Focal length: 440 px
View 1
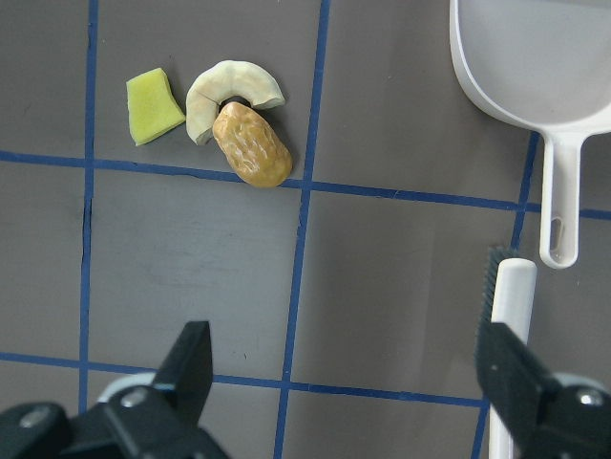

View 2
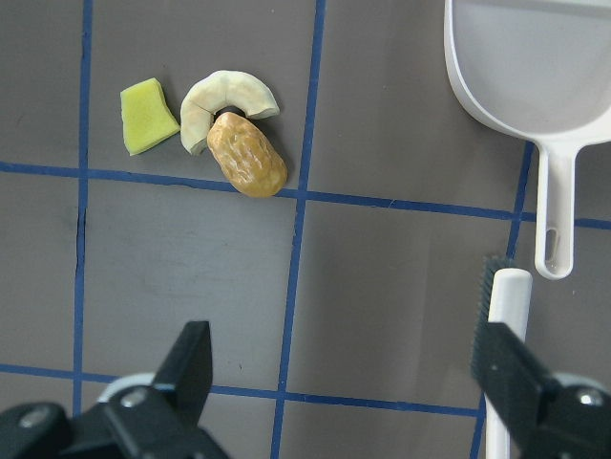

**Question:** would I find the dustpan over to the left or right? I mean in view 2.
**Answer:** Right

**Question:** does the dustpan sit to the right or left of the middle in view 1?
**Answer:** Right

